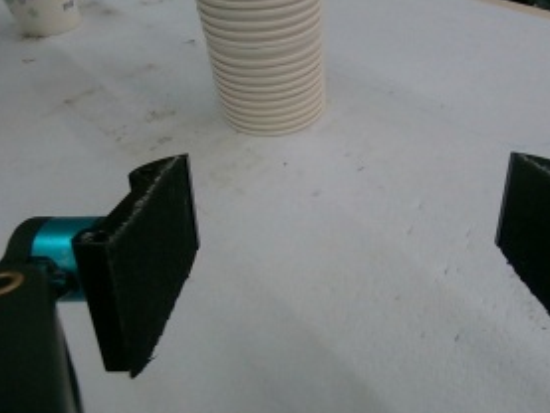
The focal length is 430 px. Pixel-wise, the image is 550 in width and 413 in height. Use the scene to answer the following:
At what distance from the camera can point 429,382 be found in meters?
0.158

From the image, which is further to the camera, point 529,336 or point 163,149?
point 163,149

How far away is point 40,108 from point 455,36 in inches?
13.15

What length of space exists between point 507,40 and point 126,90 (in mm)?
311

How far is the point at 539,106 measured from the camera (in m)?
0.275

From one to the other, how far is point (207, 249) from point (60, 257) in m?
0.132

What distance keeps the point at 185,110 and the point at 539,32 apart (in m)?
0.304

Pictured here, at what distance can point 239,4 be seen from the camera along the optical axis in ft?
0.726

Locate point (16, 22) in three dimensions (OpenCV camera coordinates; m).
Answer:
(-0.253, -0.182, 0.447)

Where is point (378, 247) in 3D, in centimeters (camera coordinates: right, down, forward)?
(5.0, 2.0, 20.6)

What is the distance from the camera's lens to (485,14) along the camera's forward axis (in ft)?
1.256

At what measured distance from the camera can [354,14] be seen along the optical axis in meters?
0.405

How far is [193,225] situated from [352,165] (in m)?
0.147

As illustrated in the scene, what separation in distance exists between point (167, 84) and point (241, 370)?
9.38 inches

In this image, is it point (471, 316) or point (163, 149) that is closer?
point (471, 316)

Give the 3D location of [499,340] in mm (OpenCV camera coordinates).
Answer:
(91, 54, 167)

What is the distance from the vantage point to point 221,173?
0.255 metres

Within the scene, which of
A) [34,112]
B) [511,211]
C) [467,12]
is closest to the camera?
[511,211]

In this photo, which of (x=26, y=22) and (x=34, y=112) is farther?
(x=26, y=22)

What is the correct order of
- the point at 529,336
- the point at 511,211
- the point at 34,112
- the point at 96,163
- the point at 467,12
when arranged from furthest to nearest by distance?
the point at 467,12 > the point at 34,112 > the point at 96,163 > the point at 529,336 > the point at 511,211

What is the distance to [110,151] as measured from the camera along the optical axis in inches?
11.03

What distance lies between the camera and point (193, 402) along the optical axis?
0.539 feet

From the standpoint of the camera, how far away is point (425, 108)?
0.936 feet
